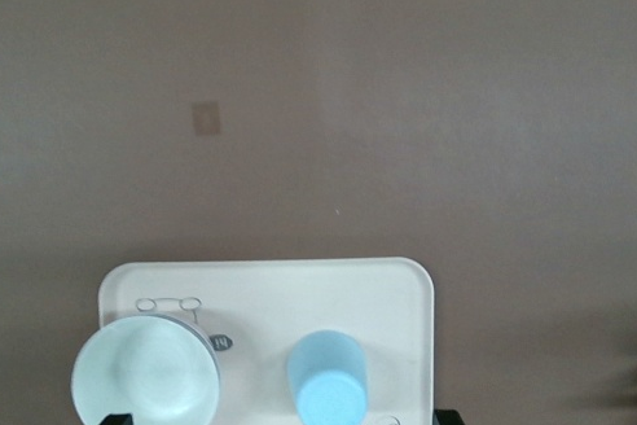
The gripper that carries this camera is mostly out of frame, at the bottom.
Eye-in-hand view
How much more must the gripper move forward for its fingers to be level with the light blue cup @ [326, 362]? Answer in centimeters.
In the gripper's forward direction, the gap from the tips to the light blue cup @ [326, 362] measures 23.8 cm.

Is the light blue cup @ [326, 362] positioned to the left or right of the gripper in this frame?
The light blue cup @ [326, 362] is positioned to the gripper's right.

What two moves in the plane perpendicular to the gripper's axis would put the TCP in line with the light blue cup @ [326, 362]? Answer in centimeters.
To line the gripper up with the light blue cup @ [326, 362] in its own frame, it should move 1.8 cm to the right and 6.5 cm down.

